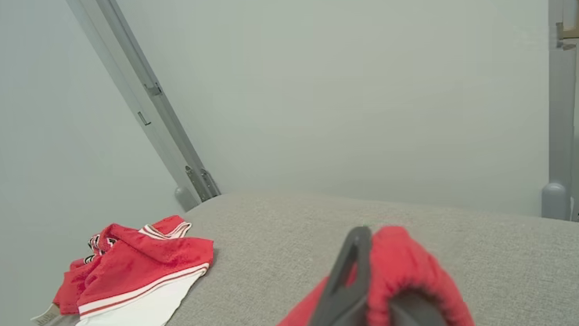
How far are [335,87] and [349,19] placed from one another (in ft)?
0.453

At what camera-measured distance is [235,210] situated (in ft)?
2.086

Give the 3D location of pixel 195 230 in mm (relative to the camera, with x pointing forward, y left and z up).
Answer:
(622, 142, -106)

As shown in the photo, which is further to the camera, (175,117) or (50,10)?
(175,117)

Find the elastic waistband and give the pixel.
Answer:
(426, 277)

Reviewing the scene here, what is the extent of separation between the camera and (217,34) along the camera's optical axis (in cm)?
91.6

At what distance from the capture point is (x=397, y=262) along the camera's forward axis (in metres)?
0.080

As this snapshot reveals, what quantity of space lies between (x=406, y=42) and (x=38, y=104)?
2.521ft

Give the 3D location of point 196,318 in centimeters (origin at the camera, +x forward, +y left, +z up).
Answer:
(42.0, 9.9, -16.7)

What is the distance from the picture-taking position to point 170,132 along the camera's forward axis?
1.167 meters

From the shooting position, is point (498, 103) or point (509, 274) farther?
point (498, 103)

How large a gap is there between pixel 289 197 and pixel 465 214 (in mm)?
283

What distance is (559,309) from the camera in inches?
10.31

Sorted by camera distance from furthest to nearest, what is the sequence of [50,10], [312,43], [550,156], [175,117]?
[175,117] → [50,10] → [312,43] → [550,156]

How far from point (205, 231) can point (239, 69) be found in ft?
1.498

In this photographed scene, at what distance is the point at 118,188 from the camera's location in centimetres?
102.7

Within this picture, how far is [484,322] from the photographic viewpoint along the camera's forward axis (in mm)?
277

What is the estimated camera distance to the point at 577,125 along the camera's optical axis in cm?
54.0
